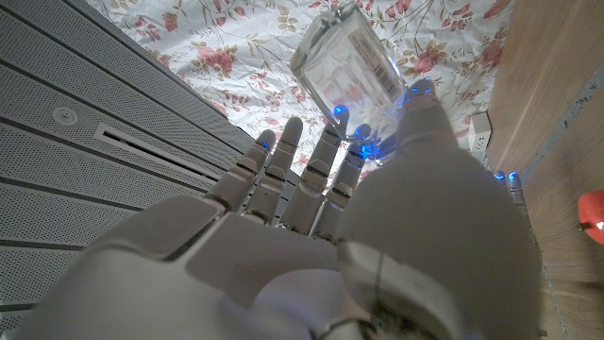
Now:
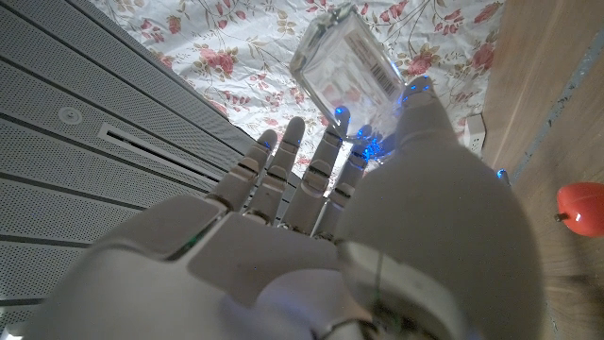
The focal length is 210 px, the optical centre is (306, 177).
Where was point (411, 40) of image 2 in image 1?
[418, 36]
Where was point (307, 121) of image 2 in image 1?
[308, 120]
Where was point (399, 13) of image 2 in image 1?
[406, 9]
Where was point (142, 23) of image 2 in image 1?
[136, 20]
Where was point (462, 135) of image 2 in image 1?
[466, 134]
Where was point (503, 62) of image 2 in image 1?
[513, 59]
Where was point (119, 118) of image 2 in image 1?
[116, 118]
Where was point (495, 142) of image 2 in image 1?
[502, 141]
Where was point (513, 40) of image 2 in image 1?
[525, 36]
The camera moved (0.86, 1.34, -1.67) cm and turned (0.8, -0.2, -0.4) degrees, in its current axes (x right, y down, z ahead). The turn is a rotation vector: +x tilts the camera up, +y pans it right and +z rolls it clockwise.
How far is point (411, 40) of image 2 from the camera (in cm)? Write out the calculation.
Same point in image 1: (418, 36)
Lens distortion: small, but non-square pixels can throw off triangulation
Depth by eye ≈ 51.3 cm
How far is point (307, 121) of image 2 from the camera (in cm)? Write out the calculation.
Same point in image 1: (308, 120)
Lens distortion: small
Without the rotation = (308, 120) rotated by (-0.8, 0.2, 0.4) degrees = (309, 123)
Shift in x = 309 - 307 = 2 px, too small to triangulate
Depth by eye ≈ 79.0 cm
